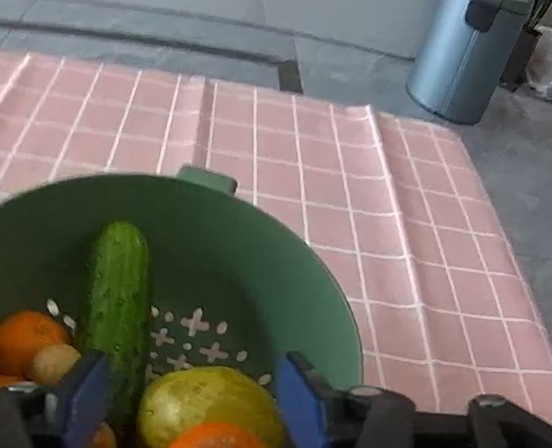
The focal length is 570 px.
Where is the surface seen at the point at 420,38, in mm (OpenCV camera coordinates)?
(455, -562, 1657)

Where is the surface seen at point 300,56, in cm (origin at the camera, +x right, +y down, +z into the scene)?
(7.6, -46.2, 154.9)

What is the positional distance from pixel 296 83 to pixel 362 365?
49.71 inches

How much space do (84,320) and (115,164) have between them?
0.184m

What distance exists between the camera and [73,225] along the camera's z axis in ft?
0.928

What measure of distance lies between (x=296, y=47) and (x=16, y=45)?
769 mm

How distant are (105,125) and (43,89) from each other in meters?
0.079

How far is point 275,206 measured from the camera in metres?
0.422

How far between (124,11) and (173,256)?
1.433 m

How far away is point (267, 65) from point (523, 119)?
31.96 inches

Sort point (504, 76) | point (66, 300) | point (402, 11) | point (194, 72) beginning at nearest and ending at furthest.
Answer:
point (66, 300) → point (194, 72) → point (402, 11) → point (504, 76)

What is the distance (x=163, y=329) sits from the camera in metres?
0.314

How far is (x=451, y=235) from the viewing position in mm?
449

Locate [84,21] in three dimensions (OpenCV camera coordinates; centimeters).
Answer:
(-51.2, -55.9, 143.9)

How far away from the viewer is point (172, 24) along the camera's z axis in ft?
5.018

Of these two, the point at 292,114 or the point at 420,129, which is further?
the point at 420,129

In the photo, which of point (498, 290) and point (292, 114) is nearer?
point (498, 290)

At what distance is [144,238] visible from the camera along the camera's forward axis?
287 millimetres

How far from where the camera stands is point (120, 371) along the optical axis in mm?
243

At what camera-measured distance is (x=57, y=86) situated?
47.2 cm

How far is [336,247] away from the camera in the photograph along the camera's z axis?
1.329ft

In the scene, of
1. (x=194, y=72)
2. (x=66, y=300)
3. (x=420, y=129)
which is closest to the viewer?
(x=66, y=300)
